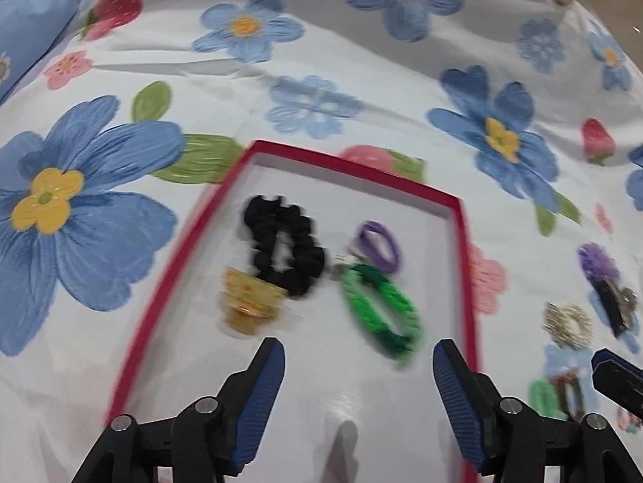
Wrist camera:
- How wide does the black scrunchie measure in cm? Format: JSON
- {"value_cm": 4.5}
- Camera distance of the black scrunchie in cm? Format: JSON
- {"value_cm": 22.8}
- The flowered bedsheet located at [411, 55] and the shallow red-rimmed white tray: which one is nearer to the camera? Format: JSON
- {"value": "shallow red-rimmed white tray"}
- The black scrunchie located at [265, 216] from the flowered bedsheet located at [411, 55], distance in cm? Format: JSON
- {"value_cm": 34.9}
